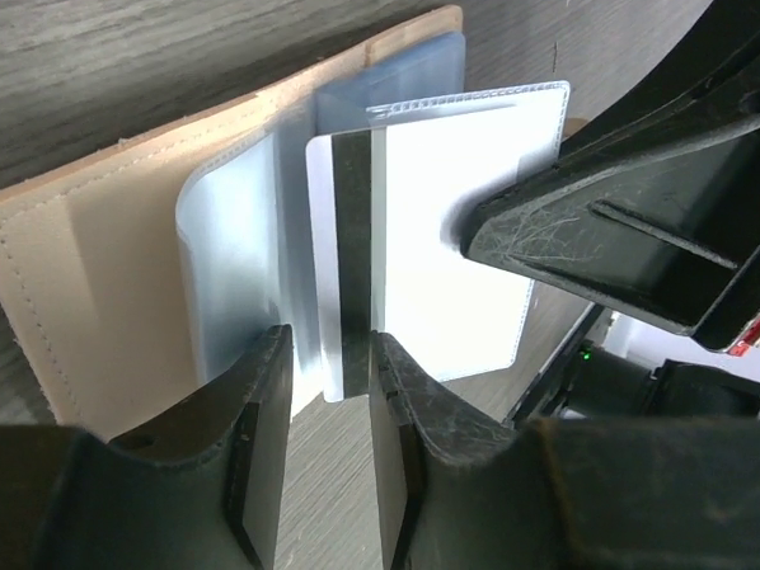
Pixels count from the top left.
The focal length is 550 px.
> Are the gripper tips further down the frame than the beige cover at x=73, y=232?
yes
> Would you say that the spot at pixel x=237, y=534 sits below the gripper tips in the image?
yes
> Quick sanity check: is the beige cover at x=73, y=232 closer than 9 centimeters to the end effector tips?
yes
